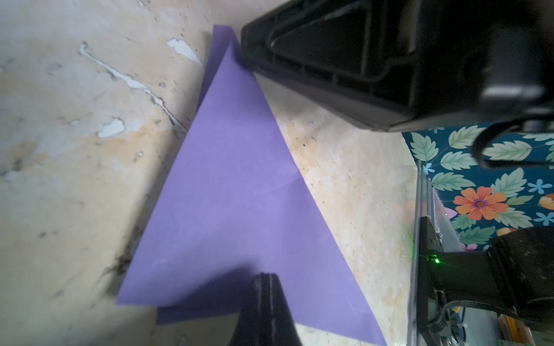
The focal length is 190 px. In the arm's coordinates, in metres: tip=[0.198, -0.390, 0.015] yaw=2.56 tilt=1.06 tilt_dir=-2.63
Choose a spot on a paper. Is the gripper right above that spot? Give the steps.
Paper: at (234, 195)
Where the gripper would land: (258, 282)
Offset right in the picture ≈ -0.021 m
Offset up in the picture ≈ 0.039 m
Picture right, in the arm's axes = (cos(yaw), sin(yaw)) = (cos(2.56), sin(2.56)) = (-0.836, 0.549)
Picture up, in the arm's axes = (-sin(yaw), cos(yaw)) = (-0.549, -0.836)
Move = offset right * picture right + offset up * picture up = -0.021 * (-0.836, 0.549) + 0.039 * (-0.549, -0.836) = (-0.004, -0.044) m
Target = tip + move = (0.198, -0.390) + (-0.004, -0.044) = (0.194, -0.434) m
Distance to move = sqrt((-0.004)^2 + (-0.044)^2) = 0.044 m
Lined up (within 0.02 m)? 0.044 >= 0.02, so no
